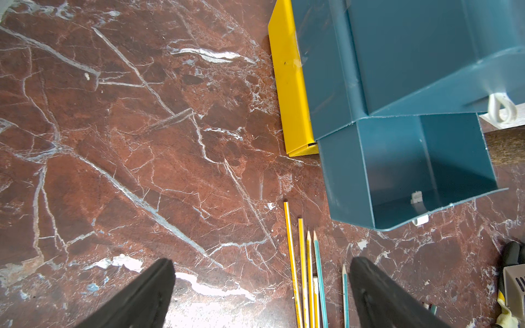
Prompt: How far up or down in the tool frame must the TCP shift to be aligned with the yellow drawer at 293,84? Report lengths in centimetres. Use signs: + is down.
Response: -6.5

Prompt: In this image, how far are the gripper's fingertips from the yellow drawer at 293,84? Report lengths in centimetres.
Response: 20.8

